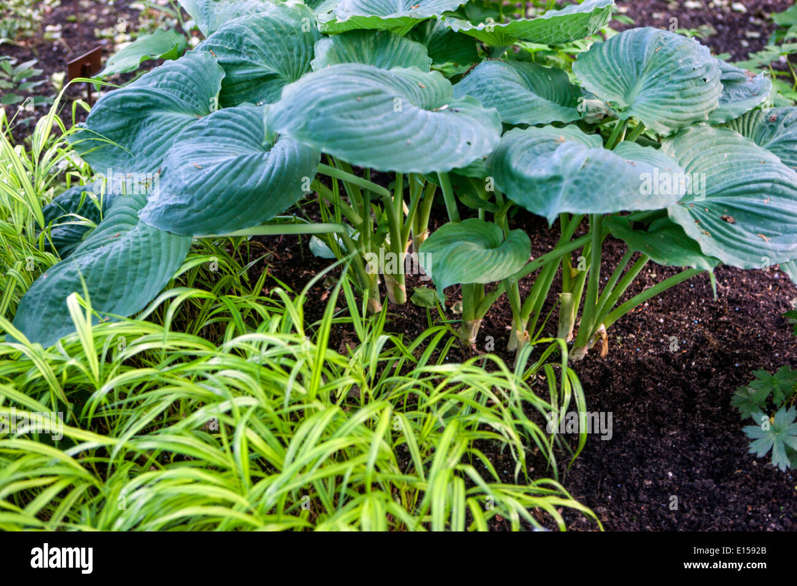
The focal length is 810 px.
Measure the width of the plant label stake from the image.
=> around 0.06 m
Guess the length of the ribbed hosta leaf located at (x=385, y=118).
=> around 0.27 m
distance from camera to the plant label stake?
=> around 1.53 m
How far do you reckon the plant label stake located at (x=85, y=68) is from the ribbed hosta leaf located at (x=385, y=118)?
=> around 0.84 m
